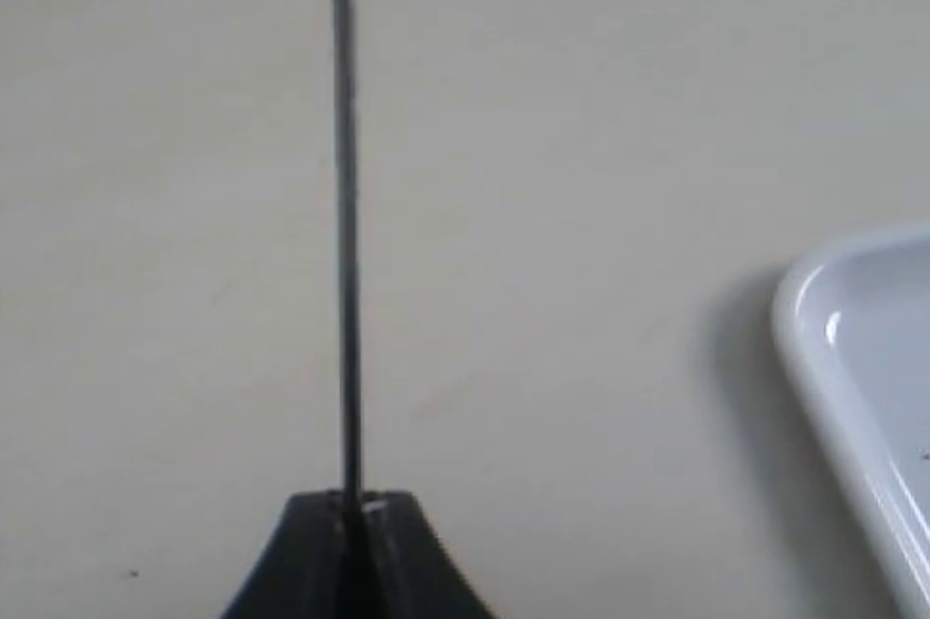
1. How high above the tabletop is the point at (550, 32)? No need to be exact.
0 centimetres
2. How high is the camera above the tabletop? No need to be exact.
24 centimetres
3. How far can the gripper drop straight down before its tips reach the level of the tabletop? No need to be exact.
12 centimetres
